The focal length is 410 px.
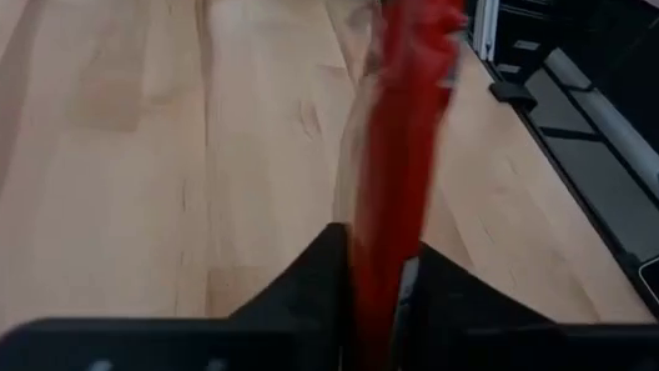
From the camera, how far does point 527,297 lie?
0.291 metres

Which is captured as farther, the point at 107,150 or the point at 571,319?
the point at 571,319

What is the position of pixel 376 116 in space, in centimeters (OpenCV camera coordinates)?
(0.8, -1.2, 6.8)

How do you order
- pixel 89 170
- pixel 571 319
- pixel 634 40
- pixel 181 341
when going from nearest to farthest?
pixel 181 341 → pixel 89 170 → pixel 571 319 → pixel 634 40

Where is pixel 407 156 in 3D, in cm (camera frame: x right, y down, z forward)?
(1.3, -0.5, 6.7)

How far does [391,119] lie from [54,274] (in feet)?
0.699

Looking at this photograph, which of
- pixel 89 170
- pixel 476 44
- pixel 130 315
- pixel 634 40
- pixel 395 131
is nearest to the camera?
pixel 395 131

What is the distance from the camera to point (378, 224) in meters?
0.071

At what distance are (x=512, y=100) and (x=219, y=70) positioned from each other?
0.327 metres

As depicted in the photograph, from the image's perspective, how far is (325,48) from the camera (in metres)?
0.414

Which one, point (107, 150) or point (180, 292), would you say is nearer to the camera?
point (180, 292)

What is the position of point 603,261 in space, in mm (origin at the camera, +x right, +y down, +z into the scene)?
(232, 64, 340)

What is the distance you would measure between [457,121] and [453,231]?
0.141 meters

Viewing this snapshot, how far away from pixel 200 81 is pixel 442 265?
0.295 meters

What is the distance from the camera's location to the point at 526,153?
407mm

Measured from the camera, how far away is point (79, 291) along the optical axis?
0.672 ft

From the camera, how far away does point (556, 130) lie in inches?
86.79

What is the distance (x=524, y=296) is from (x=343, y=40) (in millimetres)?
304

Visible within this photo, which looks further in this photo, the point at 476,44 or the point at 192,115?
the point at 476,44

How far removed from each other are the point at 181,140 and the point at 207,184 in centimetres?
4.2

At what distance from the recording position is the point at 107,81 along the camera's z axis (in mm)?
296

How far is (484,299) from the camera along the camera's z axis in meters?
0.066

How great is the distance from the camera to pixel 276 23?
16.32 inches
